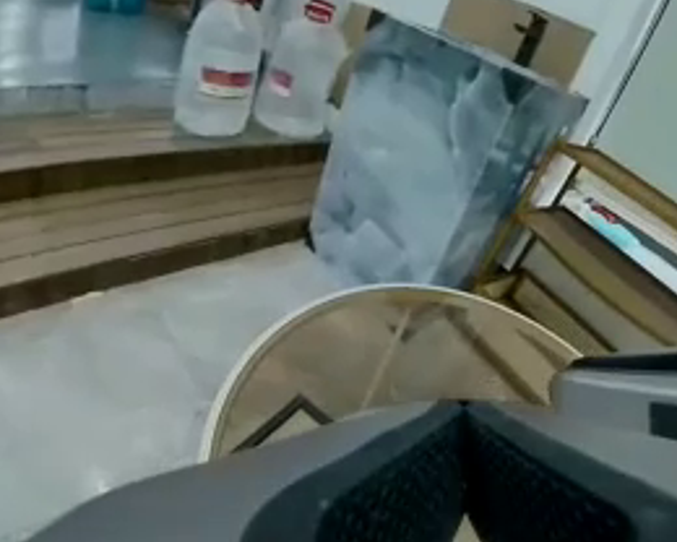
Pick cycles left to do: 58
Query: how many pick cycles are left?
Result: 58 cycles
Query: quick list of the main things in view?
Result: plastic jugs, wooden steps, grey marbled block, round glass top, wooden rack, gripper
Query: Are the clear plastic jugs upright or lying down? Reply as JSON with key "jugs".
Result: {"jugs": "upright"}
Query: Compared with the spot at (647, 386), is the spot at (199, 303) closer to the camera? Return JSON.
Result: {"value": false}
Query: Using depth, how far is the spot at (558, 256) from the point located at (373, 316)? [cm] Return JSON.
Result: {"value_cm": 56}
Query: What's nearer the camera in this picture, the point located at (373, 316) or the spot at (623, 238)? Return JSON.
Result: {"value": "point located at (373, 316)"}
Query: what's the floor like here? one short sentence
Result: It's a pale, glossy floor with a light marbled look.
